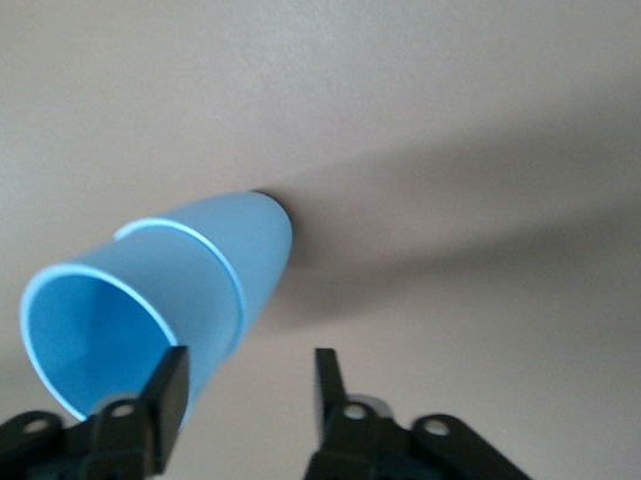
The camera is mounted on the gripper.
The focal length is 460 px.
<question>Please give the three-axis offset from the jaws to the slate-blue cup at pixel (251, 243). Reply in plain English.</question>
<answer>The fingertips will meet the slate-blue cup at pixel (251, 243) after a gripper-frame move of 0.5 cm to the left, 3.3 cm up and 7.6 cm forward.</answer>
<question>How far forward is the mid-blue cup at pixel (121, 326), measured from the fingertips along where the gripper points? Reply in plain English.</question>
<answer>The approach-axis offset between the TCP and the mid-blue cup at pixel (121, 326) is 6.3 cm.</answer>
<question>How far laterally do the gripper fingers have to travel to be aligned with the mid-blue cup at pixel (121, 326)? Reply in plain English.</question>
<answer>The left/right gap between the gripper fingers and the mid-blue cup at pixel (121, 326) measures 6.9 cm to the left.</answer>
